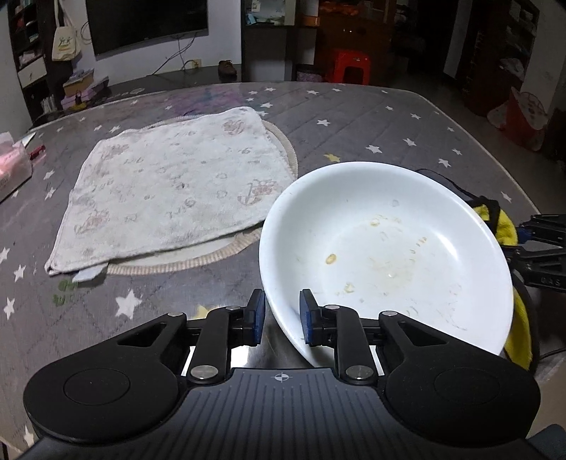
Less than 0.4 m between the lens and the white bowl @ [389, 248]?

Yes

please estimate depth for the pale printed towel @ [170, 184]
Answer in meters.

0.290 m

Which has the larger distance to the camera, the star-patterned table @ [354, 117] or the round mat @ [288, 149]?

The star-patterned table

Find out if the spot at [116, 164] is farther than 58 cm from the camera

No

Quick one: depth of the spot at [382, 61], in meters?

1.982 m

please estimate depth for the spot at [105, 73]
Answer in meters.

1.653 m

